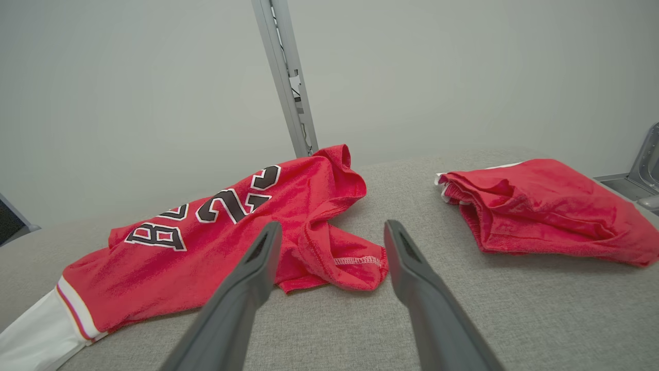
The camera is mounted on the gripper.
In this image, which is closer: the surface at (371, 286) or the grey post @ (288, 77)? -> the surface at (371, 286)
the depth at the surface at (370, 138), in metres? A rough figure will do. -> 0.70 metres
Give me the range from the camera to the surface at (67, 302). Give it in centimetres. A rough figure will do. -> 23 centimetres
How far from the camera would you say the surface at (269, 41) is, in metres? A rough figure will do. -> 0.57 metres
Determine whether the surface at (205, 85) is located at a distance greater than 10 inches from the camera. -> yes
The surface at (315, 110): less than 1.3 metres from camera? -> yes
